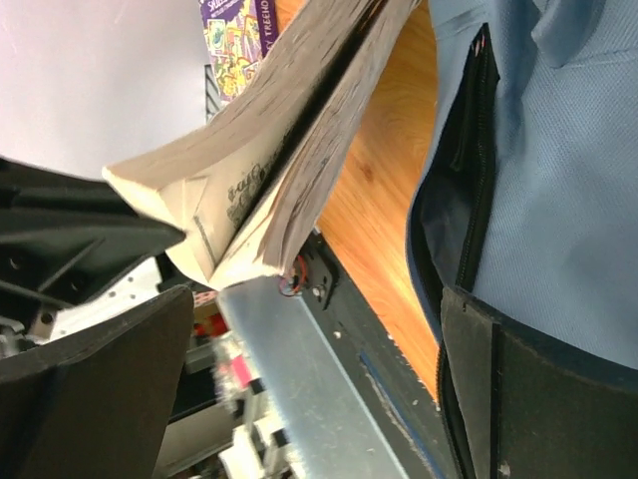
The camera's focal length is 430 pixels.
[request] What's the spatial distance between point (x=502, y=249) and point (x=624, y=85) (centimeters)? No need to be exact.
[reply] approximately 8 centimeters
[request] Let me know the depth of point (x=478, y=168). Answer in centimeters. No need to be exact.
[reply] approximately 18 centimeters
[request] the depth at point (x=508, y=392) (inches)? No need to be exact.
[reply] approximately 4 inches
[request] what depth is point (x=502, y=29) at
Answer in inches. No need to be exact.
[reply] approximately 6 inches
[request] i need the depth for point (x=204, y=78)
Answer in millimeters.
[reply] approximately 659 millimeters
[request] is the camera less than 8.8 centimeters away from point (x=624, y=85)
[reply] no
